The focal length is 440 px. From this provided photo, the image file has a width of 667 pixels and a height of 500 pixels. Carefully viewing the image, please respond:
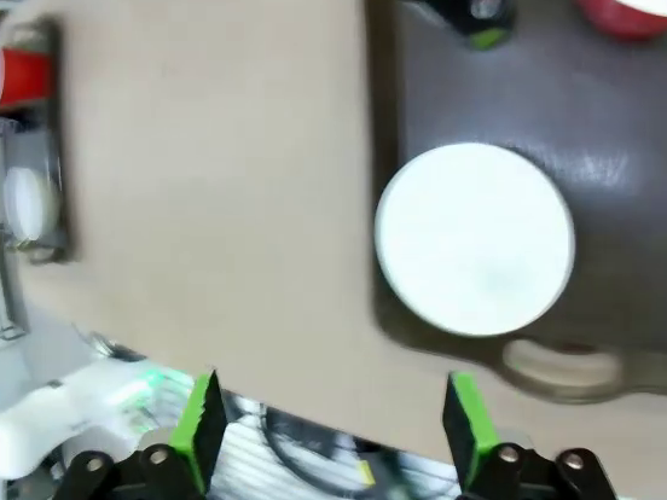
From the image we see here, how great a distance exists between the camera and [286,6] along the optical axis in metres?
0.323

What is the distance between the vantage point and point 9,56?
0.438m

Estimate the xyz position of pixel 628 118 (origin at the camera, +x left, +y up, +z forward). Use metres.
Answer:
(-0.183, 0.083, 0.221)

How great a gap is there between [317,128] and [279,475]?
60.2cm

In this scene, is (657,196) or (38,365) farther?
(38,365)

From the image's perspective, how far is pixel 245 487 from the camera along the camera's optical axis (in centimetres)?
75.2

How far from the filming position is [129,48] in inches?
16.90

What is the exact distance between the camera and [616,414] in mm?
261

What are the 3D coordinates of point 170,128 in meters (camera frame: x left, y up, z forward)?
(0.167, 0.126, 0.421)

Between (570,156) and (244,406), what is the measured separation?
61.8 cm

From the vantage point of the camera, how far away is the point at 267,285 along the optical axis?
403mm

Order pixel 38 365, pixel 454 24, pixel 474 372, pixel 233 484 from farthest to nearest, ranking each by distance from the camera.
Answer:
pixel 38 365 > pixel 233 484 > pixel 474 372 > pixel 454 24

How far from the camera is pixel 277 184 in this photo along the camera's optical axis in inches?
14.56

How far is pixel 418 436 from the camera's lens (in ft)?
1.163

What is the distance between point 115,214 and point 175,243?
0.123 m

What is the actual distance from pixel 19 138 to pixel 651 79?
84.2cm

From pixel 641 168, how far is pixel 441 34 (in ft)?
0.519

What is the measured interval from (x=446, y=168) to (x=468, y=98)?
0.065 m

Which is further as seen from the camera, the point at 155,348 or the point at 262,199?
the point at 155,348

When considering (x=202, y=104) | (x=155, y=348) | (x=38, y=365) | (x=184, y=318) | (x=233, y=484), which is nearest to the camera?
(x=202, y=104)

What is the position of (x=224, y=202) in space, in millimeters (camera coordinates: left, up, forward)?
(104, 46, 406)

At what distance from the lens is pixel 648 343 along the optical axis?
9.50 inches

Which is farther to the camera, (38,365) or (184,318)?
(38,365)
